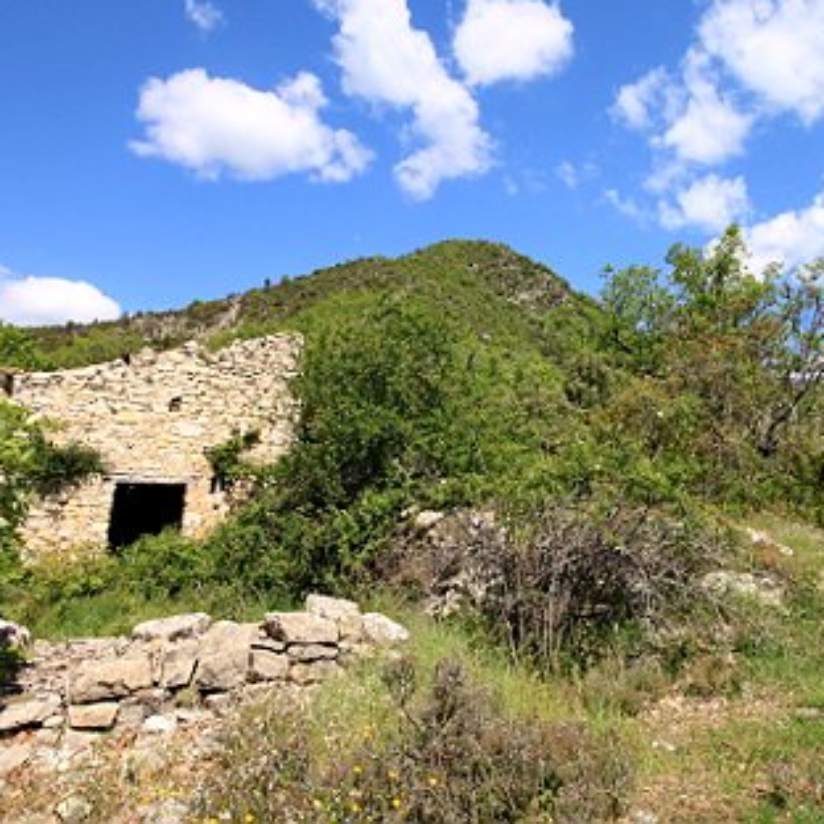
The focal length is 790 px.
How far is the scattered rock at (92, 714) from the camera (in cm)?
586.7
